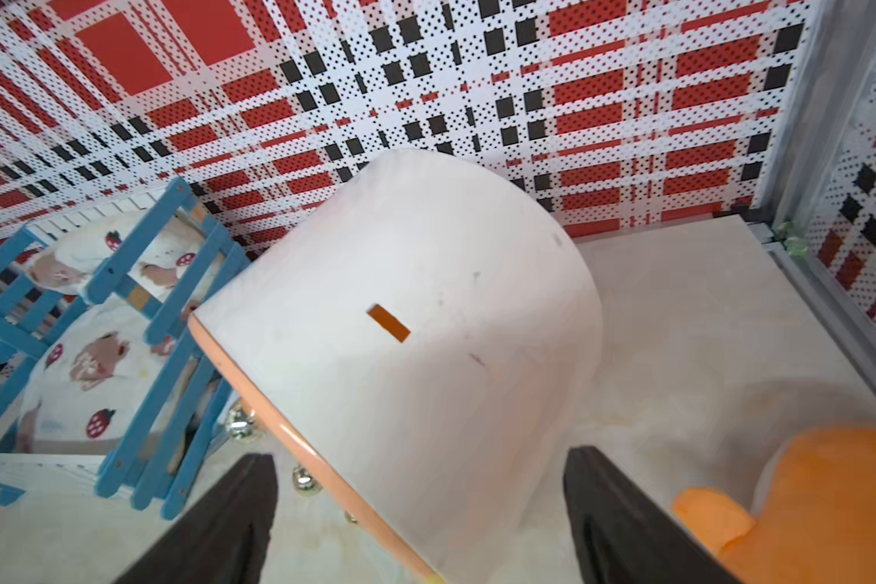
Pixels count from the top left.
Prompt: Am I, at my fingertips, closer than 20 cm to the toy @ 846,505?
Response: No.

